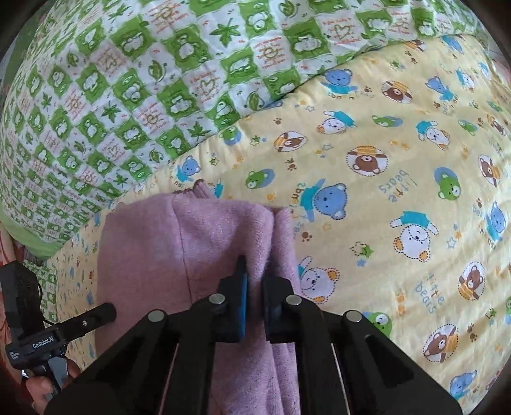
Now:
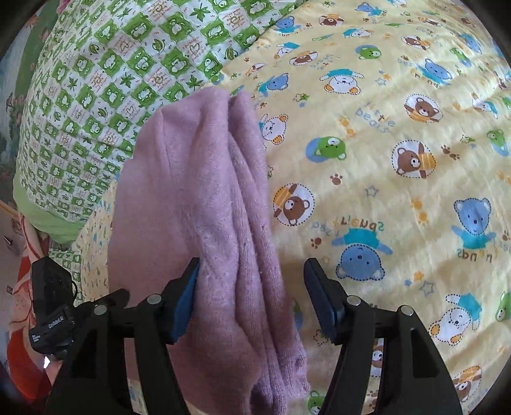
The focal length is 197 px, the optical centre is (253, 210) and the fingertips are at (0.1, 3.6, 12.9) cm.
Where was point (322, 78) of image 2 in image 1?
[394, 222]
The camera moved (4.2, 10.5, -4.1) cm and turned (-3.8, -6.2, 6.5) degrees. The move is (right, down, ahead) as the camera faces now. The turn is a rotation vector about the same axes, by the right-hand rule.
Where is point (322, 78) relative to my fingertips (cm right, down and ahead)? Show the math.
In image 1: (394, 222)
Lens distortion: too large to triangulate
Depth ≈ 13.5 cm
Right of the camera ≈ 6.1 cm
Down from the camera ≈ -11.5 cm
From the fingertips = (right, down, depth) − fingertips = (6.1, -11.5, 13.5) − (0.1, 3.6, 12.9) = (6.0, -15.1, 0.6) cm
If I closed now, would that point be between the fingertips? no
